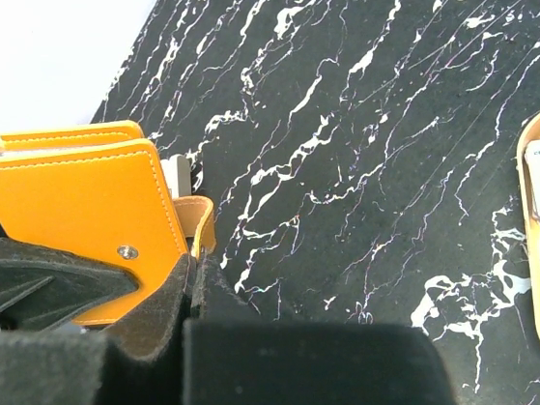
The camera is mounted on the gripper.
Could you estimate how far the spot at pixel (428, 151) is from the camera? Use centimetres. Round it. 39 centimetres
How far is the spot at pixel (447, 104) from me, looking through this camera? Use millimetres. 396 millimetres
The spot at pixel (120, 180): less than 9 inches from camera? yes
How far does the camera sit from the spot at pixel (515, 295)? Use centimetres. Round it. 34 centimetres
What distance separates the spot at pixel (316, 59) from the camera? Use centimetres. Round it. 48 centimetres
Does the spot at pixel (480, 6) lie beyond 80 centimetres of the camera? no
